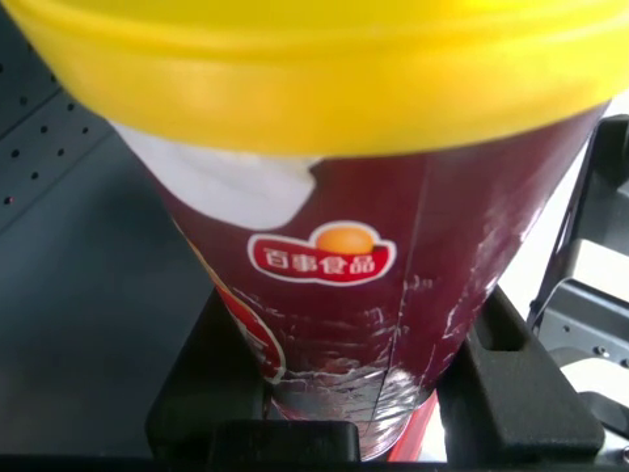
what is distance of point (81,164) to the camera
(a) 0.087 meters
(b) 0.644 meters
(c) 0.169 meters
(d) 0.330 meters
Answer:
(d)
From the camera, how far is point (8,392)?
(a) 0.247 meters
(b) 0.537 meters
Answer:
(a)
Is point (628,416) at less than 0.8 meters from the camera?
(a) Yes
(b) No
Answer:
(a)
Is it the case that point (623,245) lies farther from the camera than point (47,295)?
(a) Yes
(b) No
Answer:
(a)
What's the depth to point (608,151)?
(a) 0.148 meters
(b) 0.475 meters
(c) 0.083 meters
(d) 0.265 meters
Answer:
(b)
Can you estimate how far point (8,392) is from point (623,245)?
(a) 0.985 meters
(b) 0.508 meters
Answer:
(b)
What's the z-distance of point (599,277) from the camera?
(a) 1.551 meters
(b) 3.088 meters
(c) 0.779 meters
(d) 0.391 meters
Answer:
(d)
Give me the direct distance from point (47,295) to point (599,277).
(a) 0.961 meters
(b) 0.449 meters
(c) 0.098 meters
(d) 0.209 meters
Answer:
(b)
